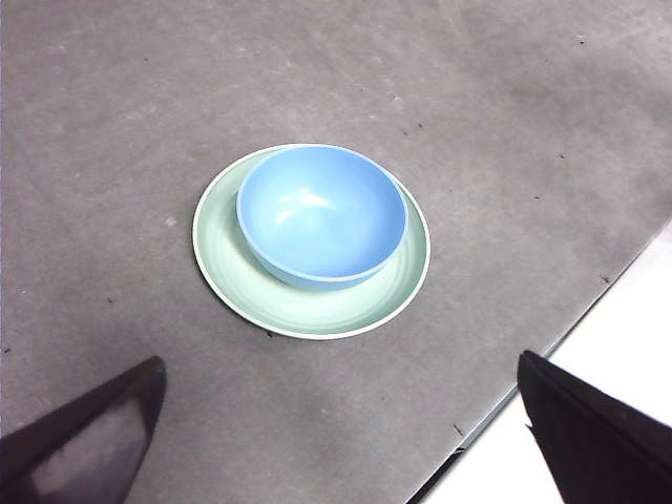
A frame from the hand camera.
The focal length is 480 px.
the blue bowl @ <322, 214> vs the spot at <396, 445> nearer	the spot at <396, 445>
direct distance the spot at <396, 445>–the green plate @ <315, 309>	12 cm
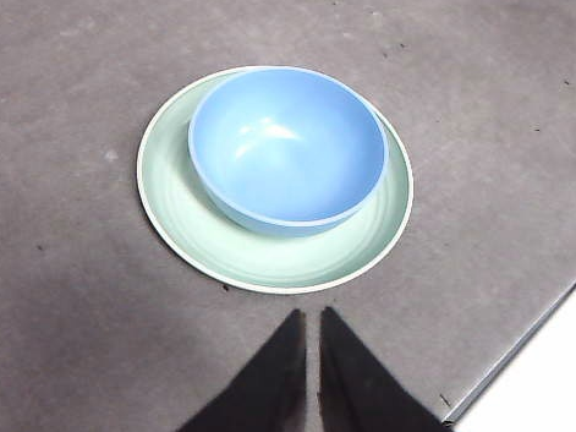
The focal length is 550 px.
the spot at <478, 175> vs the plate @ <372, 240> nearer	the plate @ <372, 240>
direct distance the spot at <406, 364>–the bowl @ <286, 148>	18 cm
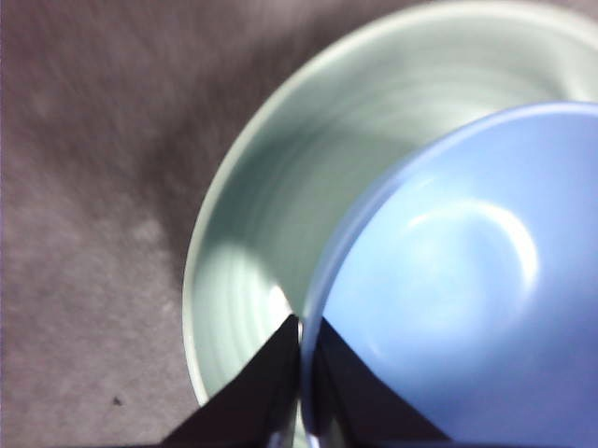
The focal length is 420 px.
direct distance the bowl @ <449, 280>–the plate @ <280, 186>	8 cm
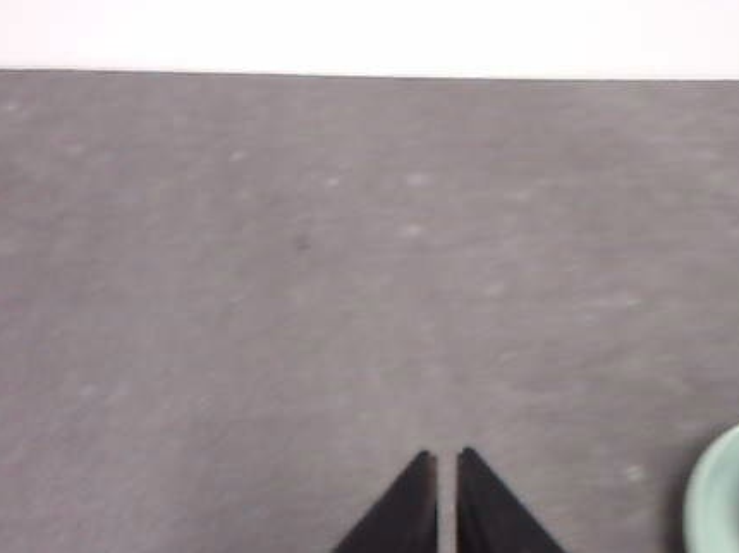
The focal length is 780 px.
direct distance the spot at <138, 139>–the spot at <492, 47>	34 cm
